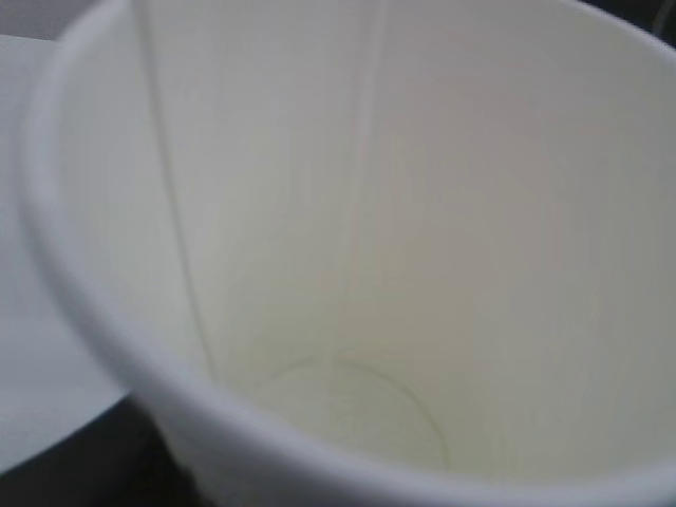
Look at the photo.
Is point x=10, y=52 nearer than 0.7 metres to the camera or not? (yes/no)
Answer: Yes
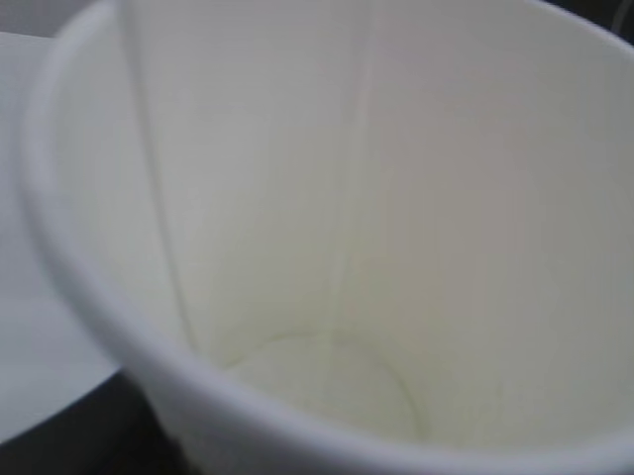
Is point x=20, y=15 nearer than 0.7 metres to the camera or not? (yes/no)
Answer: Yes
